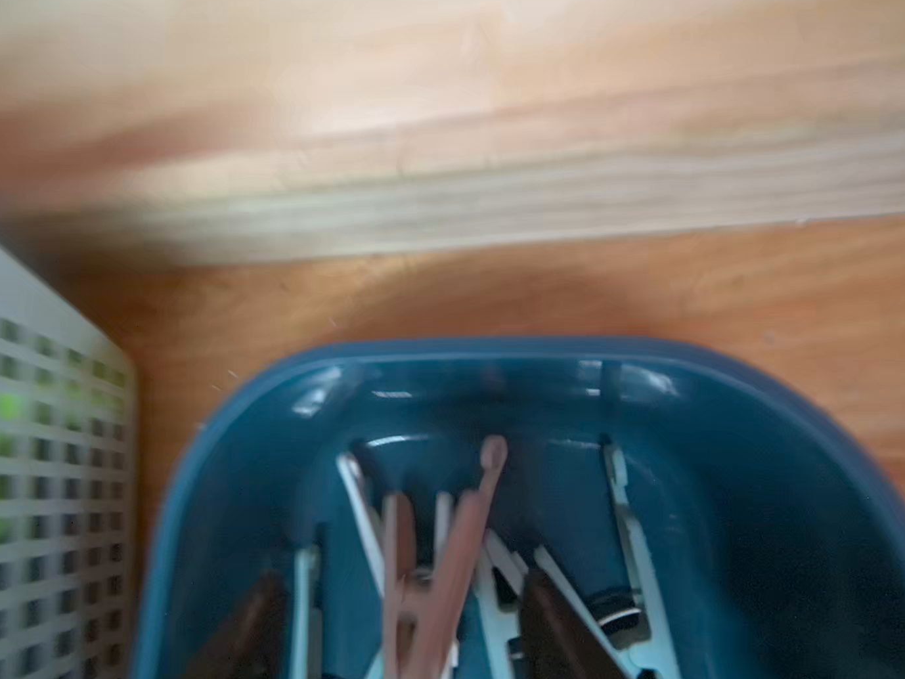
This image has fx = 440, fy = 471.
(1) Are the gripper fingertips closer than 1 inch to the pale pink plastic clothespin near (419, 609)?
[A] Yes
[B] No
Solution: B
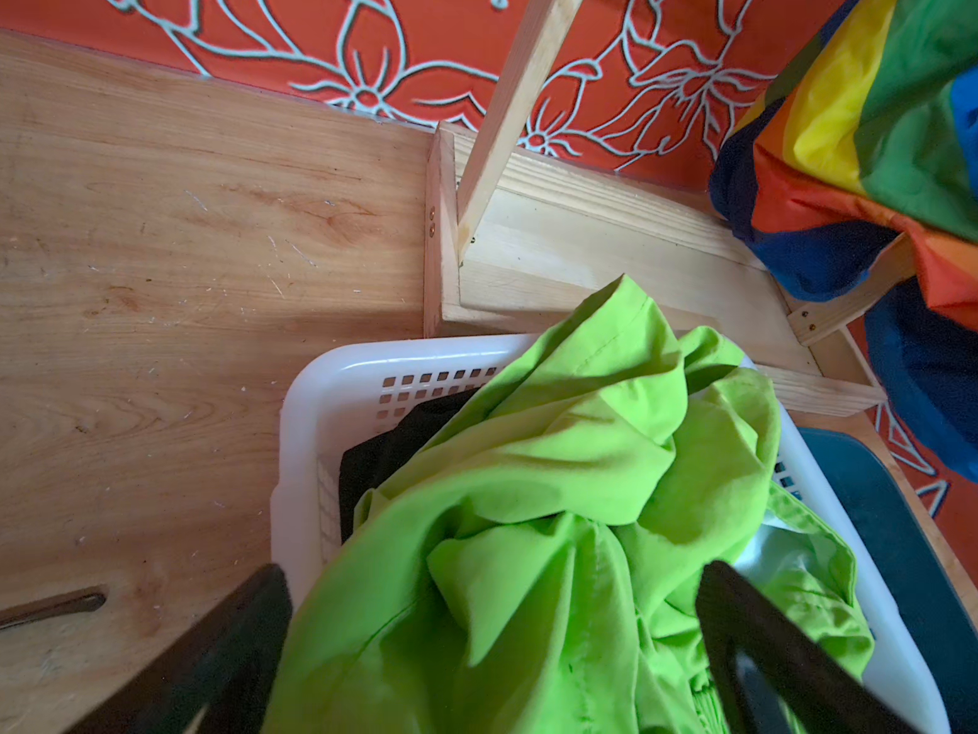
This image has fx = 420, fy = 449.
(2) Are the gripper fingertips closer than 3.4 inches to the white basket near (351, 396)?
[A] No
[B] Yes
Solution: A
